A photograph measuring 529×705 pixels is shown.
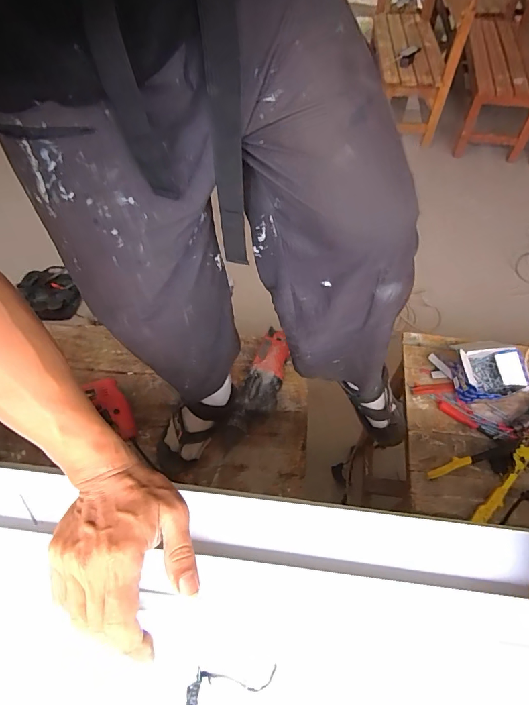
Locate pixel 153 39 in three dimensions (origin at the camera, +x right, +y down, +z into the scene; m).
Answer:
(-0.100, -0.278, 0.369)

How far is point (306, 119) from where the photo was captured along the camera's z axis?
0.369 m

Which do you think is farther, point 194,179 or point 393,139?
point 194,179

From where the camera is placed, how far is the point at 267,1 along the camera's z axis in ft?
1.147

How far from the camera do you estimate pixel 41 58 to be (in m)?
0.377

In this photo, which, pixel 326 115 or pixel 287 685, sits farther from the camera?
pixel 287 685

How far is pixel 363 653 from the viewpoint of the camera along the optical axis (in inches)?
50.60

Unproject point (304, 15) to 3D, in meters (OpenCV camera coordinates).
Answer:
(0.033, -0.279, 0.345)

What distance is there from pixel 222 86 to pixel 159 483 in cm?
38.2

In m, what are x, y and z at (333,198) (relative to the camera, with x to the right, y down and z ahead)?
(0.066, -0.147, 0.386)

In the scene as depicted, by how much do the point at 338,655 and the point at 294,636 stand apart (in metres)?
0.165

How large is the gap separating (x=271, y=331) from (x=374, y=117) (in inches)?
26.37

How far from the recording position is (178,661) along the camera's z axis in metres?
1.298

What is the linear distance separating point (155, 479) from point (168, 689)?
142.1cm

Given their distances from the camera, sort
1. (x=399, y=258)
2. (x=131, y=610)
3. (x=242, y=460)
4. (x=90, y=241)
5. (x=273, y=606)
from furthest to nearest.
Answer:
(x=273, y=606)
(x=242, y=460)
(x=90, y=241)
(x=399, y=258)
(x=131, y=610)

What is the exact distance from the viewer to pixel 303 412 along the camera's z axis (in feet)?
3.124

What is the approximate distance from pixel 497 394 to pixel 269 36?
796 millimetres

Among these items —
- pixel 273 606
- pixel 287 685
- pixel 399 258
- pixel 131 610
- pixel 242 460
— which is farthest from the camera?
pixel 273 606

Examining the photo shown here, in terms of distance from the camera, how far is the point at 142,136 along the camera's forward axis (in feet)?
1.303

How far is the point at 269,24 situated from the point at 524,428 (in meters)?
0.894

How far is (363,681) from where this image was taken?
1.230m

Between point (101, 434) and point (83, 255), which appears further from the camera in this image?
point (83, 255)

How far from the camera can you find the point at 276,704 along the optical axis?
3.980ft
